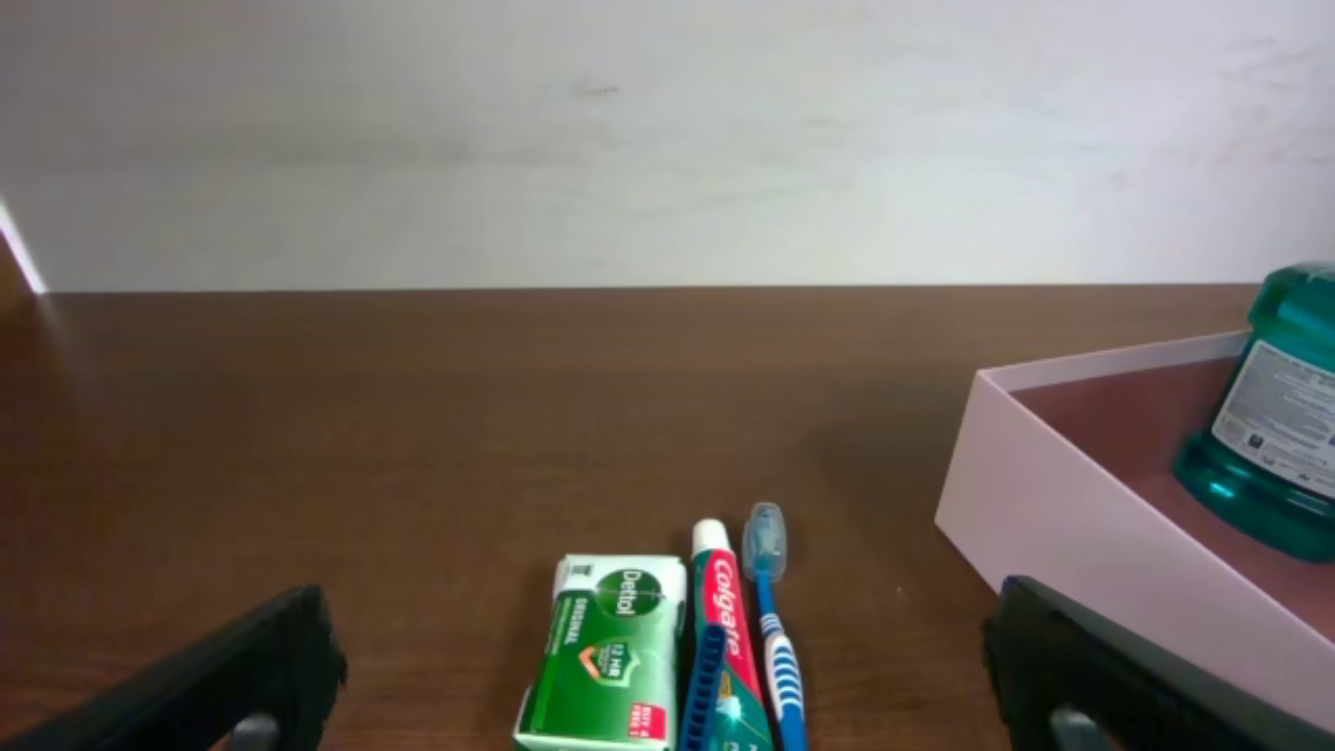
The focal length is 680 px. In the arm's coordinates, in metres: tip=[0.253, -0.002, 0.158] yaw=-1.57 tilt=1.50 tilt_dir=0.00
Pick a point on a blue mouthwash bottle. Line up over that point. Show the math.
Blue mouthwash bottle: pixel (1254, 468)
Going straight down, the gripper lands: below the image
Offset right in the image ~ 0.290 m
Offset up in the image ~ 0.199 m
Image right, in the arm's axes = (cos(yaw), sin(yaw)) = (cos(-1.57), sin(-1.57)) = (0.001, -1.000)
Image up, in the arm's axes = (-sin(yaw), cos(yaw)) = (1.000, 0.001)
Move = offset right * image right + offset up * image up = 0.290 * (0.001, -1.000) + 0.199 * (1.000, 0.001) = (0.199, -0.290) m
Target = tip + move = (0.253, -0.002) + (0.199, -0.290) = (0.452, -0.292) m
Length of the move = sqrt(0.199**2 + (-0.290)**2) = 0.352 m
Lined up to begin with (within 0.02 m)? 0.352 >= 0.02, so no
